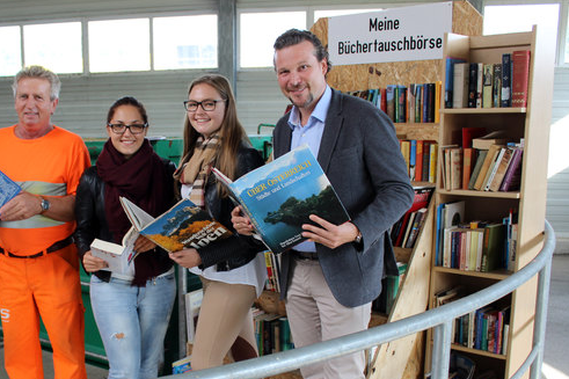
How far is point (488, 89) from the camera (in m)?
3.147
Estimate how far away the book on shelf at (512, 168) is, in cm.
309.2
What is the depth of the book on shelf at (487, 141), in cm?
325.2
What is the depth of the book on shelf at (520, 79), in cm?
301.0
